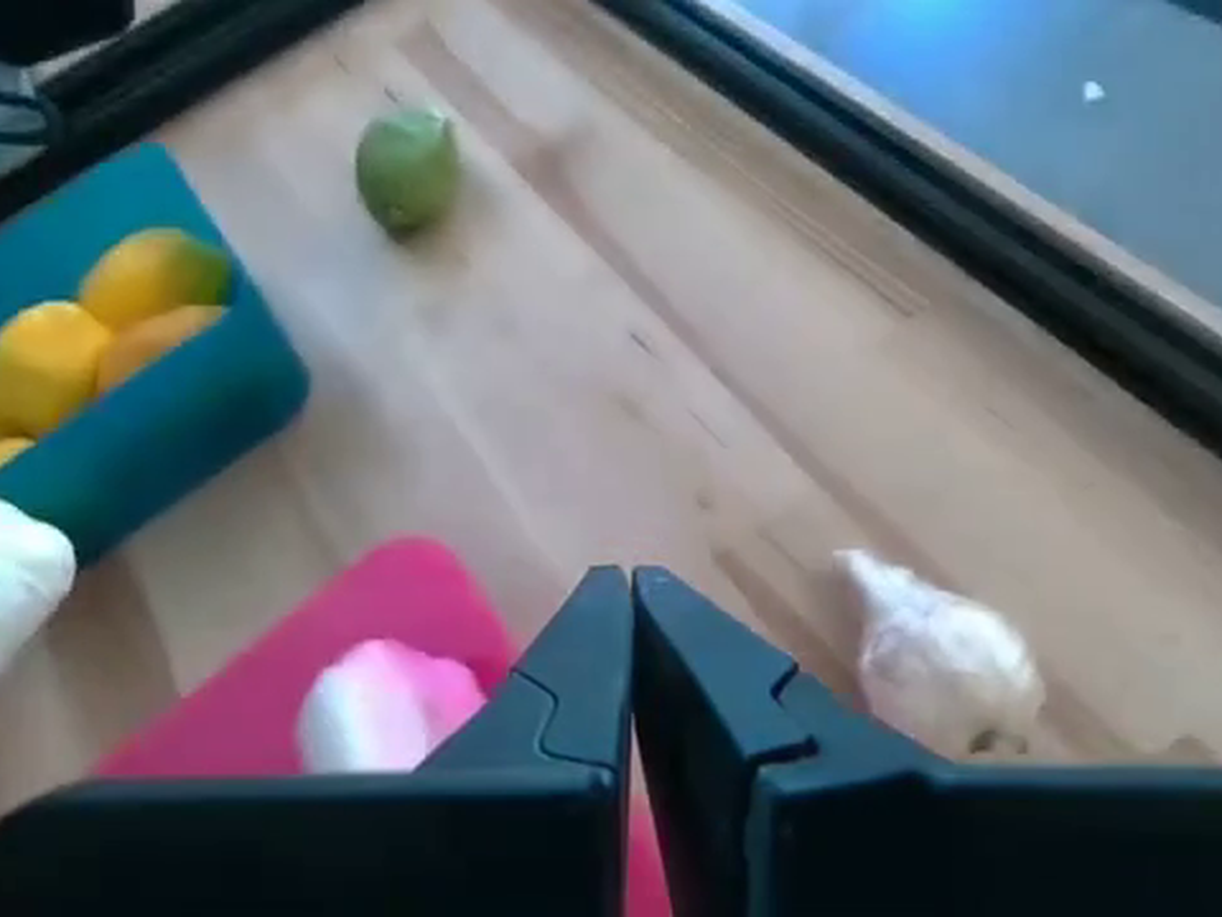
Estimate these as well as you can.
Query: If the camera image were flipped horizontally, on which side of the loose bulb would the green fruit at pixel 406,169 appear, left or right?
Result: right
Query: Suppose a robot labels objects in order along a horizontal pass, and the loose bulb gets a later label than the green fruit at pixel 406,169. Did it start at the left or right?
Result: left
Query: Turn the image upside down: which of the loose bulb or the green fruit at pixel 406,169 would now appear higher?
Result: the loose bulb
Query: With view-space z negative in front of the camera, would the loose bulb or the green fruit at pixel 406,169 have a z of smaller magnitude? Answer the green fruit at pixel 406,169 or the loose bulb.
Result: the loose bulb
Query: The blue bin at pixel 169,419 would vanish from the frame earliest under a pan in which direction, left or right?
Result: right
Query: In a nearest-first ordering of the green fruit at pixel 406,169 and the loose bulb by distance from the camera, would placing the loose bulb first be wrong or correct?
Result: correct
